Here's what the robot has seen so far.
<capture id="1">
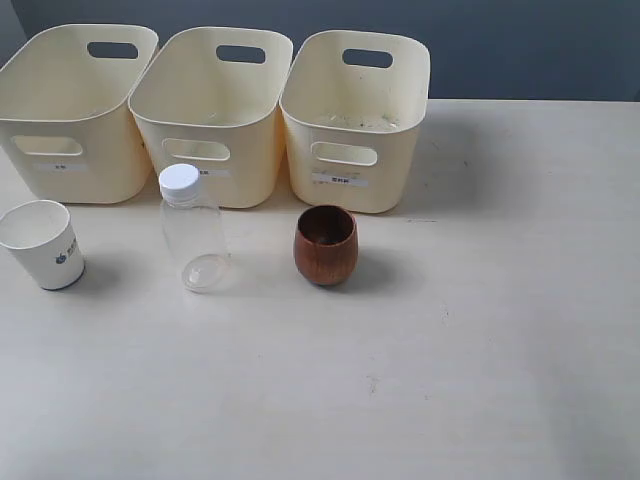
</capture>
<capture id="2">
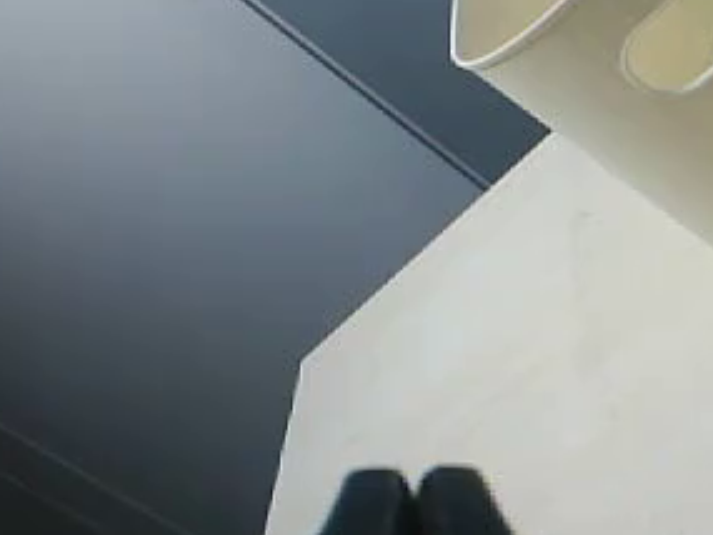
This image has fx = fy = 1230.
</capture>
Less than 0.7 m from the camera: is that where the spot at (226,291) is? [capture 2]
no
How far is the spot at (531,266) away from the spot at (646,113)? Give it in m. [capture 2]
0.25
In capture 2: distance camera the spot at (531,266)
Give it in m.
0.67
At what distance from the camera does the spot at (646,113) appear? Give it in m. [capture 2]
0.43
